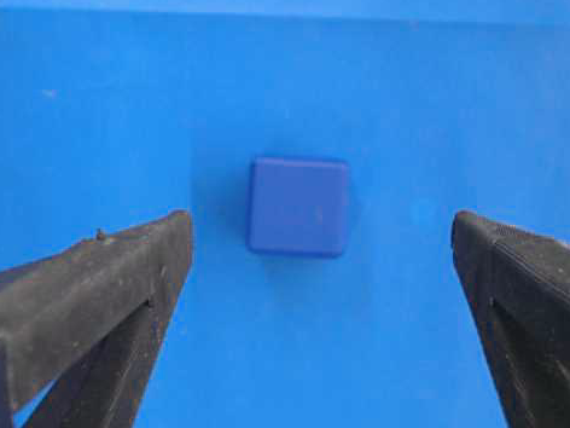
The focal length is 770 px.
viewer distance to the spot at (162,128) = 0.353 meters
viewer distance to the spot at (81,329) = 0.111 meters
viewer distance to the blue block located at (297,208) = 0.310 meters
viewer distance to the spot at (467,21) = 0.351 meters
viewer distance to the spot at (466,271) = 0.154 meters
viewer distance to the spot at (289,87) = 0.353 meters
